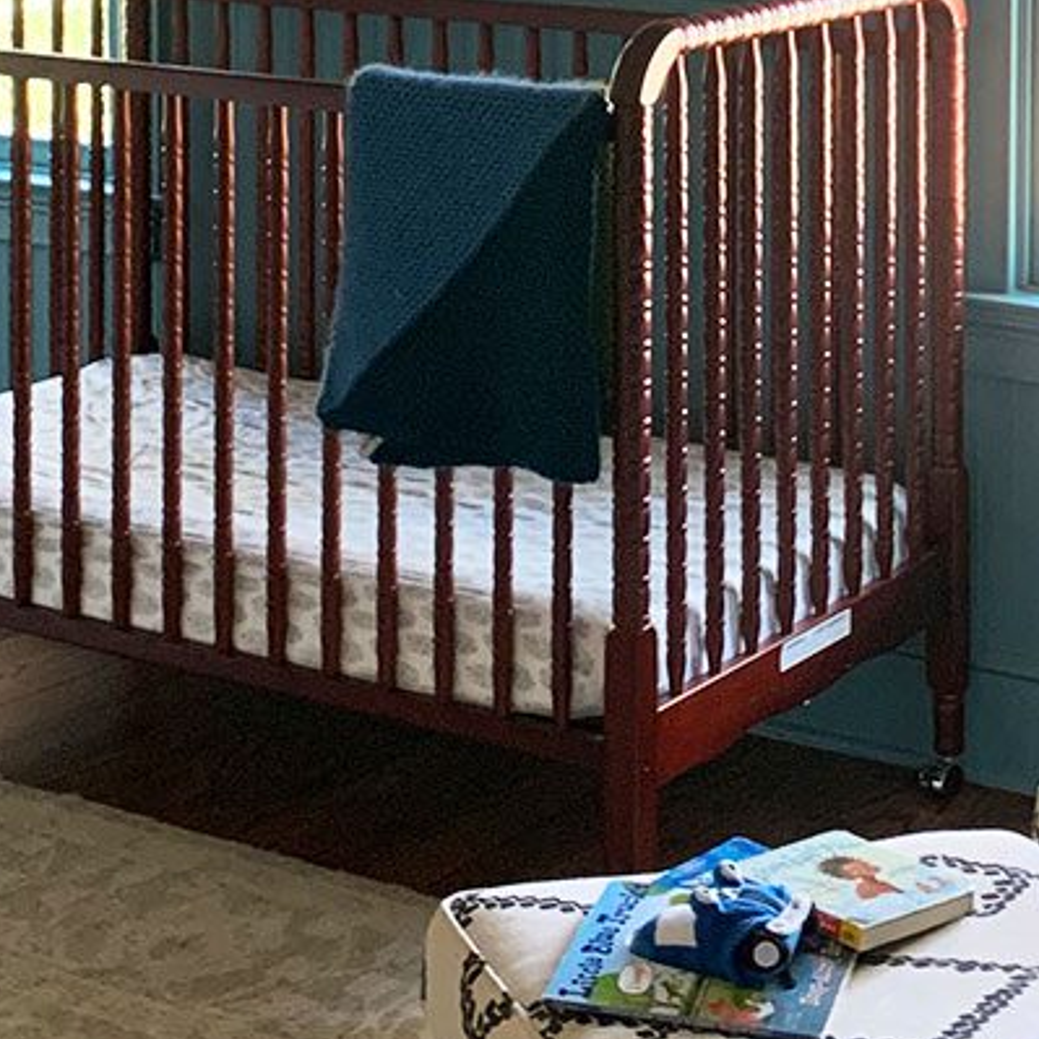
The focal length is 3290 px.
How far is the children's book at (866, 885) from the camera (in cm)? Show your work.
Edge pixels: (764, 854), (946, 927)
Actual size ≈ 13.6 cm
Size in pixels = √((946 − 764)² + (927 − 854)²) = 196 px
Depth = focal length × actual size ÷ size in pixels = 3290 × 13.6 ÷ 196 = 228.3 cm
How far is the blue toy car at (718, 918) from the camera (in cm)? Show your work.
Edge pixels: (634, 924), (810, 924)
Actual size ≈ 11.6 cm
Size in pixels = 810 − 634 = 176 px
Depth = focal length × actual size ÷ size in pixels = 3290 × 11.6 ÷ 176 = 216.8 cm
